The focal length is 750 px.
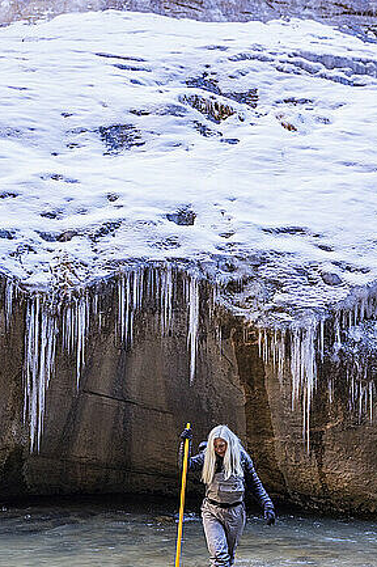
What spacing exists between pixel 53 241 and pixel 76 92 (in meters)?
4.60

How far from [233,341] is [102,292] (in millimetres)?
1452

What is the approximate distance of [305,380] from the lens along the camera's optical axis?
7693 mm

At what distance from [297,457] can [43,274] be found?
3298 mm

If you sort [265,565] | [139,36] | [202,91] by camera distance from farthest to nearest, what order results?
[139,36] → [202,91] → [265,565]

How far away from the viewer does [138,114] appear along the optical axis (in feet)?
37.4

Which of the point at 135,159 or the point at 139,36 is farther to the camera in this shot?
the point at 139,36

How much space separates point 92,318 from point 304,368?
7.35ft

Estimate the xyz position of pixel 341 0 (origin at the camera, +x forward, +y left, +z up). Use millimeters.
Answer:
(18515, -3652, 6772)

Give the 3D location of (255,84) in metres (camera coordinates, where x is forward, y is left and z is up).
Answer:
(12.79, -1.12, 3.32)

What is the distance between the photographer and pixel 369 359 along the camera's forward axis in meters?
7.72

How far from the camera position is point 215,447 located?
231 inches

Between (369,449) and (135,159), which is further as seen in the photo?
(135,159)

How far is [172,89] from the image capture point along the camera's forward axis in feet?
40.5

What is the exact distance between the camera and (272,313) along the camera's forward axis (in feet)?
25.3

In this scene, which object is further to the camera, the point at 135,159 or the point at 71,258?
the point at 135,159

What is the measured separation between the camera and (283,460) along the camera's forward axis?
7983 mm

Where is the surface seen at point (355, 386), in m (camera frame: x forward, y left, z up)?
(7.71, -1.71, -1.06)

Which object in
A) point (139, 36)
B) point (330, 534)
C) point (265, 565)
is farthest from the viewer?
point (139, 36)

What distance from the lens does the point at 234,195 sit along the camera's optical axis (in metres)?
9.20

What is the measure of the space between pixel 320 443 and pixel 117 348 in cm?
234

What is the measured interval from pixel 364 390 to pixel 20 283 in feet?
12.1

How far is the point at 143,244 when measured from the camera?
26.6 feet
